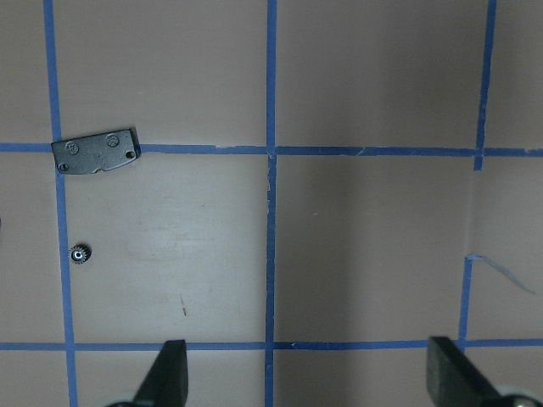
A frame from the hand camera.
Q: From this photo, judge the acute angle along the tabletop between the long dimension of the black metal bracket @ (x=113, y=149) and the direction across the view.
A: 11 degrees
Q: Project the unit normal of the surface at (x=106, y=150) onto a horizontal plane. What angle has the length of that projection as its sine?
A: 2 degrees
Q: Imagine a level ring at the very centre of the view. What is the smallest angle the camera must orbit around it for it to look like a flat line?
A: 81 degrees
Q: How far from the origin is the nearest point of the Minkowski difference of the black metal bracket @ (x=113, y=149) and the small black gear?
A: 0.082 m
